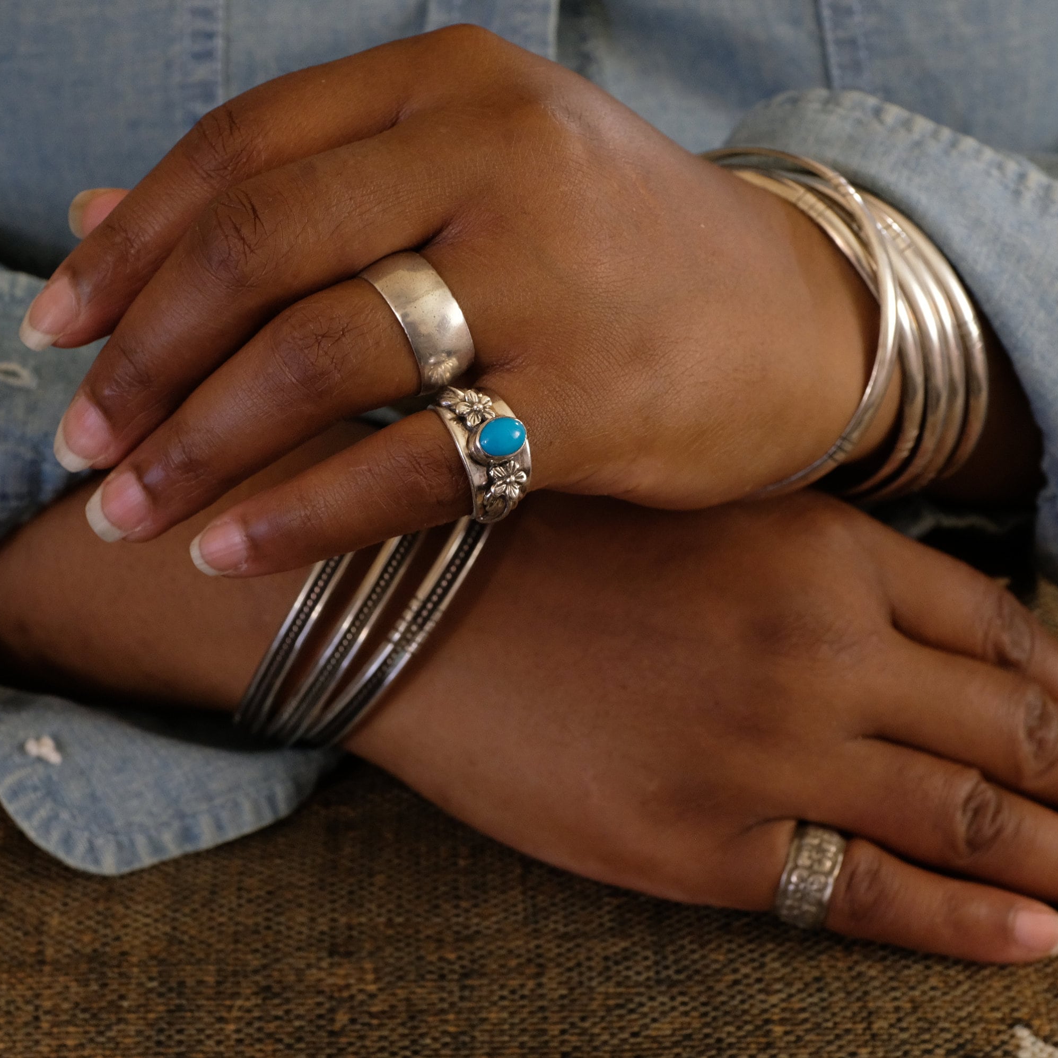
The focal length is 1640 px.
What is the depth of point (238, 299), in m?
0.247
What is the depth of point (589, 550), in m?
0.319
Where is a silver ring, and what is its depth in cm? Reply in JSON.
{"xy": [425, 317], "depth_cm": 24.9}
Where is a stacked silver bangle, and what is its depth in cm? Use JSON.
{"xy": [906, 328], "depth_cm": 31.1}
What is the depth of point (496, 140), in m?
0.257
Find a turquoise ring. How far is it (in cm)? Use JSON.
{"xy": [487, 449], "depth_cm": 24.5}
